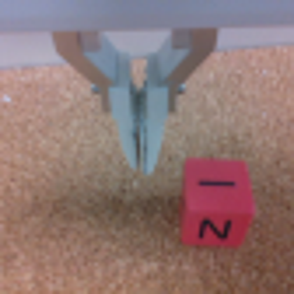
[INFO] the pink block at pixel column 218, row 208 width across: 3.5 centimetres
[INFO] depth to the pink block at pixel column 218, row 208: 18.6 centimetres
